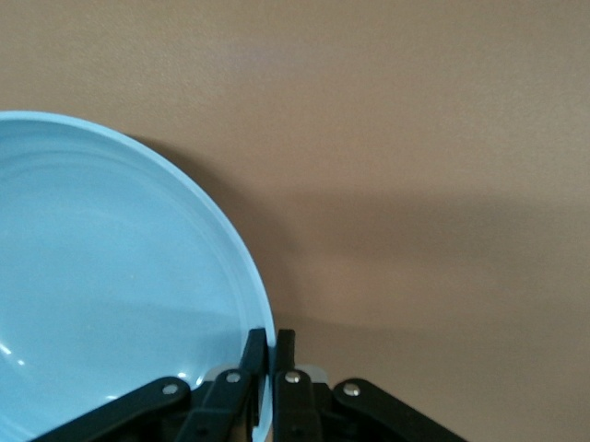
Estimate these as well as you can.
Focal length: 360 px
### Distance of the spot at <141, 150> from the lens (metres)?
~0.141m.

### Distance of the spot at <367, 288> from the lens (metres)?
~0.173m.

### Distance of the spot at <526, 284> from the lens (metres)?
~0.171m.

